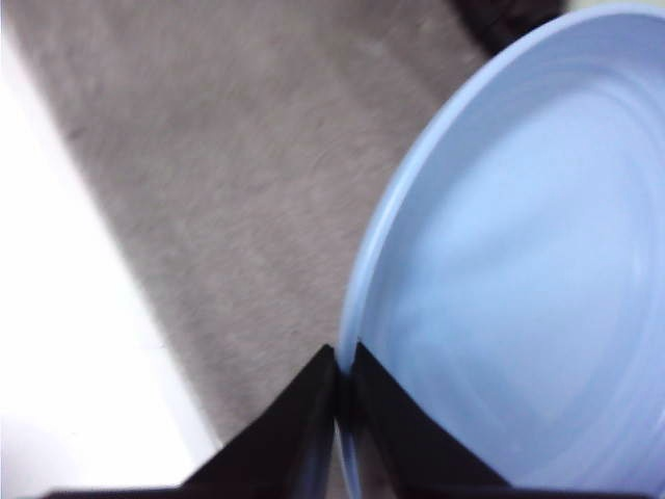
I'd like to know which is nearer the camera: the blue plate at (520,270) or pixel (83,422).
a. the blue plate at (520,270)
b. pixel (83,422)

a.

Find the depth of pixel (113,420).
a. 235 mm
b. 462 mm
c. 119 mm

a.

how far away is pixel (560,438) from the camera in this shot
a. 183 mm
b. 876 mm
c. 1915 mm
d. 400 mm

a.

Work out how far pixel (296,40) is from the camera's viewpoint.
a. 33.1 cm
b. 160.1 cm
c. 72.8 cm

a.

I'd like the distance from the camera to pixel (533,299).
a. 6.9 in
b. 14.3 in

a.

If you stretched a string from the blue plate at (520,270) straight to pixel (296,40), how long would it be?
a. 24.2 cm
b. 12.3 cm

a.

